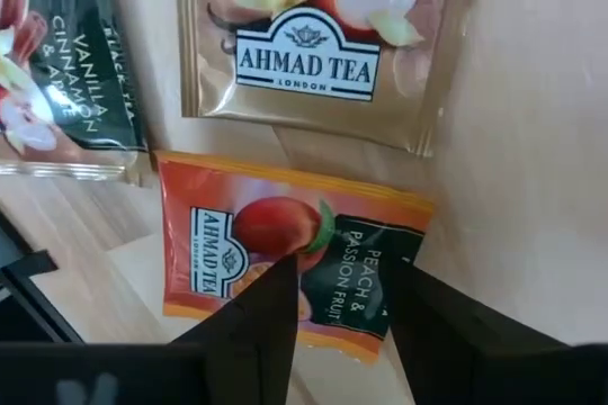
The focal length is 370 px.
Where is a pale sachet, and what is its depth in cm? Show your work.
Location: (318, 68)
Endpoints: (182, 77), (449, 77)
Apparent span = 449 - 182 = 267 px
Real span ~ 5.5 cm
Distance from the camera = focal length * real span / apparent span = 370 * 5.5 / 267 = 7.6 cm
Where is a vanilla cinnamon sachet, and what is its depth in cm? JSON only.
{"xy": [43, 83], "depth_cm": 8.8}
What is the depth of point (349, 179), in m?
0.085
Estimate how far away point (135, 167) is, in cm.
9.5
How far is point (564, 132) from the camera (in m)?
0.070
